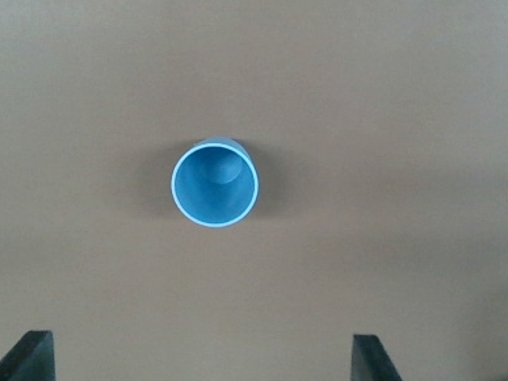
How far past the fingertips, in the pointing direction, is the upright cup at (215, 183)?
0.403 m
